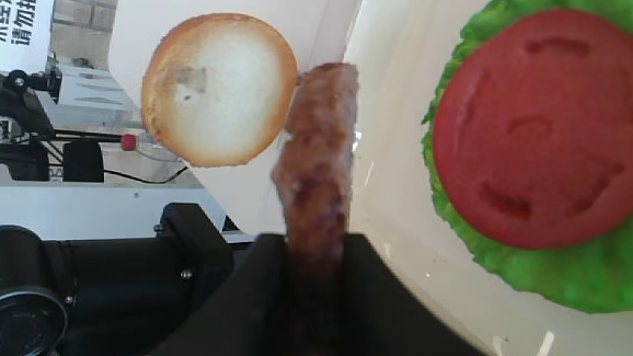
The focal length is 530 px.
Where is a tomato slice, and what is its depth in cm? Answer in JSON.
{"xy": [555, 127], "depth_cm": 18.2}
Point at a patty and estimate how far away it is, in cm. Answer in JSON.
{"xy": [314, 165], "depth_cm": 10.9}
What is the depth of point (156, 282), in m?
0.426
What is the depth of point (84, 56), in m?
3.290
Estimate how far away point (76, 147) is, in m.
2.328
